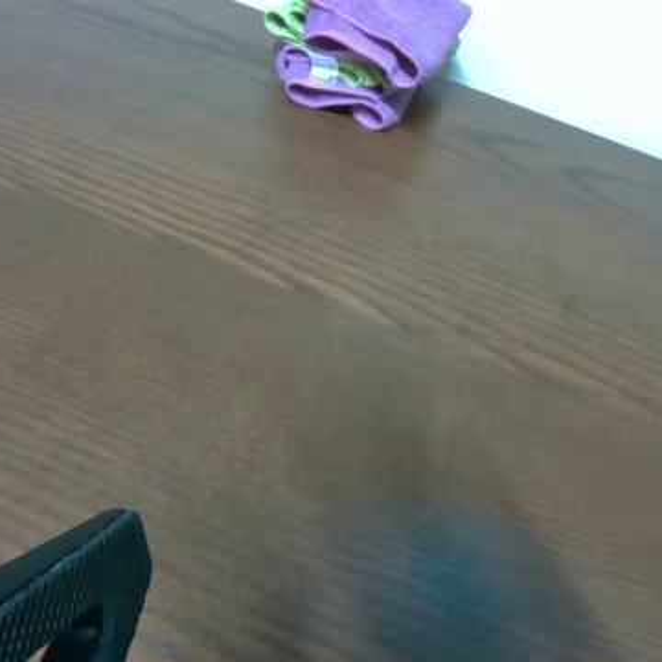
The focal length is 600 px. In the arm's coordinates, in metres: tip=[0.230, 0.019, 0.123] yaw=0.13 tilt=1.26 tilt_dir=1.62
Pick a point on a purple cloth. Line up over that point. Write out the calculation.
Purple cloth: at (377, 107)
Spot straight below the gripper: below the image
Offset right in the image ≈ -0.002 m
Offset up in the image ≈ 0.401 m
Image right, in the arm's axes = (cos(yaw), sin(yaw)) = (cos(0.13), sin(0.13)) = (0.992, 0.130)
Image up, in the arm's axes = (-sin(yaw), cos(yaw)) = (-0.130, 0.992)
Move = offset right × image right + offset up × image up = -0.002 × (0.992, 0.130) + 0.401 × (-0.130, 0.992) = (-0.054, 0.398) m
Target = tip + move = (0.230, 0.019) + (-0.054, 0.398) = (0.176, 0.417) m
Length of the move = √((-0.054)² + 0.398²) = 0.402 m
Lined up before moving (within 0.02 m)? 0.402 ≥ 0.02, so no
